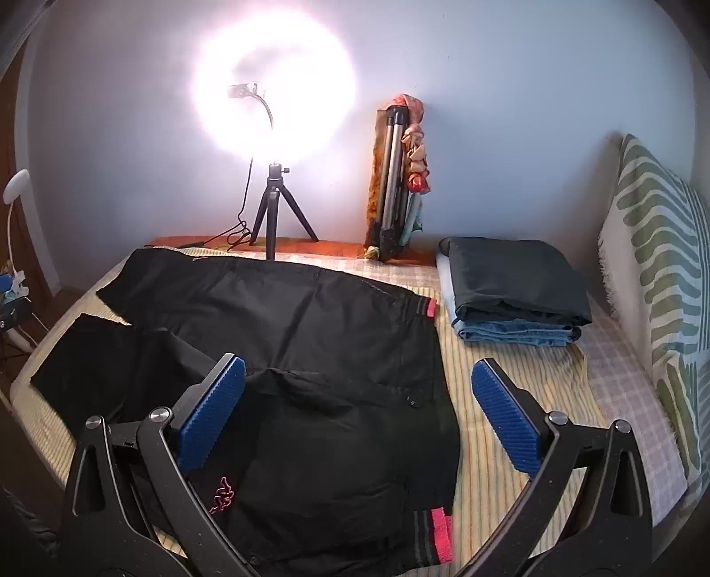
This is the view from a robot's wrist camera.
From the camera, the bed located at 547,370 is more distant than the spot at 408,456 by 97 mm.
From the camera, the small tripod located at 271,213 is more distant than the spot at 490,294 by 151 mm.
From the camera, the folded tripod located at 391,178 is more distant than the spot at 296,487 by 282 mm.
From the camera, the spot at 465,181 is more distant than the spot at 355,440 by 293 mm.
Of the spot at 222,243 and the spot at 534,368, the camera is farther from the spot at 222,243.
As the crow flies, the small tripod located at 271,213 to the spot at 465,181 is 391 mm.
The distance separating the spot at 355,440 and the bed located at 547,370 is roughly 285 mm.
